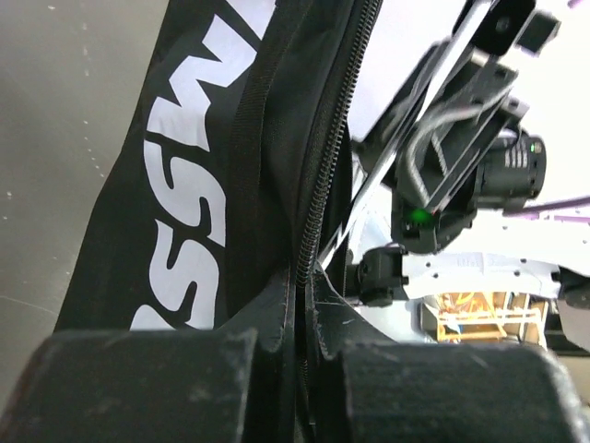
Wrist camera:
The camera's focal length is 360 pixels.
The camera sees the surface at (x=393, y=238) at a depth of 39 cm.
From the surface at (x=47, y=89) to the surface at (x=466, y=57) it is 35 cm.
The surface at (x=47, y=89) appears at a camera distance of 32 cm.
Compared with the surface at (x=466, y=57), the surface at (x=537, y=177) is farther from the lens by 7 cm.
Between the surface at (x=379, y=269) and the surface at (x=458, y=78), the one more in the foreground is the surface at (x=458, y=78).
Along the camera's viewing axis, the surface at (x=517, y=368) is 3 cm out.
